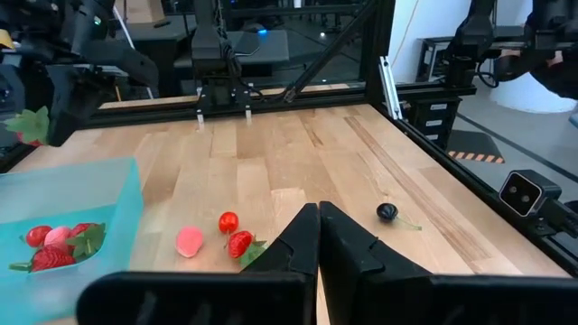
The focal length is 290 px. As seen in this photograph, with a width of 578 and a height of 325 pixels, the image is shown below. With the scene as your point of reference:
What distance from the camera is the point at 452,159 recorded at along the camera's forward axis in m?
0.48

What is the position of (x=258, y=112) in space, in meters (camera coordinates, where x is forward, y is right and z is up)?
(0.684, -0.077, 0.124)

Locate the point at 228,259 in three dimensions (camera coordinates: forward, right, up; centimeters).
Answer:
(31.9, -7.0, -10.3)

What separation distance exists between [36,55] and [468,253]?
0.47 meters

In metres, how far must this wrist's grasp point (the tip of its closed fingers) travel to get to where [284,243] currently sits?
0.04

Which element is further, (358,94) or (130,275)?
(358,94)

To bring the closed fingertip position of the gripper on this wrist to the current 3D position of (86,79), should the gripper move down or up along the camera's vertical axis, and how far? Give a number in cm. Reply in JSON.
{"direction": "up", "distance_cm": 10.4}

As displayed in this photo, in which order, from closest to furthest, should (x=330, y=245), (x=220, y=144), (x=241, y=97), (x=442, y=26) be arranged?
(x=330, y=245)
(x=220, y=144)
(x=241, y=97)
(x=442, y=26)

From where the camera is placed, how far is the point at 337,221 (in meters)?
0.09

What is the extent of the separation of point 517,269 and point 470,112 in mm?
3034

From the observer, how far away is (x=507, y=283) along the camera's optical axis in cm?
3.5

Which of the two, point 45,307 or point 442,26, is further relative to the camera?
point 442,26

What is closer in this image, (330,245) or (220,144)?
(330,245)

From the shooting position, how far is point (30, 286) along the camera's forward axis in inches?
9.37

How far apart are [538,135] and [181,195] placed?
2933 millimetres

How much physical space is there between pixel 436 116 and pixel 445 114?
24mm

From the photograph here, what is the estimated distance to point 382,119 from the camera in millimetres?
641

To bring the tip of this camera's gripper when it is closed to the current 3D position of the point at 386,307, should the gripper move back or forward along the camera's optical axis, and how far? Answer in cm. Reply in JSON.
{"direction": "back", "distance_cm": 6.2}

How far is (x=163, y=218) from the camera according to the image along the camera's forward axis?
1.242 ft

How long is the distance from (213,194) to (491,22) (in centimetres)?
70.6

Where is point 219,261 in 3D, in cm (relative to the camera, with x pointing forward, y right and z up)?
(31.6, -7.8, -10.4)

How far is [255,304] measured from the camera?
3.5cm

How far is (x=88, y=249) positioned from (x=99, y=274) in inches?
3.03

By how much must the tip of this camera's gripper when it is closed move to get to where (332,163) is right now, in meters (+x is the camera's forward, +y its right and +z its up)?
(0.376, 0.058, 0.022)

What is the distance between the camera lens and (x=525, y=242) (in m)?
0.33

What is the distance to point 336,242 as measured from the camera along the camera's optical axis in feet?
0.25

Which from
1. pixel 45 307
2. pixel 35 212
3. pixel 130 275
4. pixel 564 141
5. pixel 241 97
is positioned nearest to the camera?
pixel 130 275
